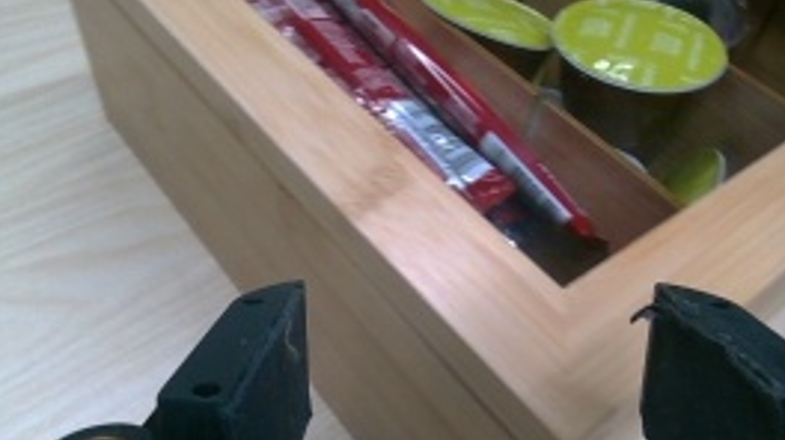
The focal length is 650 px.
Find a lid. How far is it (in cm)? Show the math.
Location: (631, 40)
Opposite edges: (557, 44), (724, 44)
Size in pixels = 724 - 557 = 167 px
Real size ~ 5.2 cm
Depth = focal length * real size / size in pixels = 650 * 5.2 / 167 = 20.2 cm
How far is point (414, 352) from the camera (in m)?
0.134
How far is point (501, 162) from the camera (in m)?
0.177
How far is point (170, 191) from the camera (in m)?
0.234
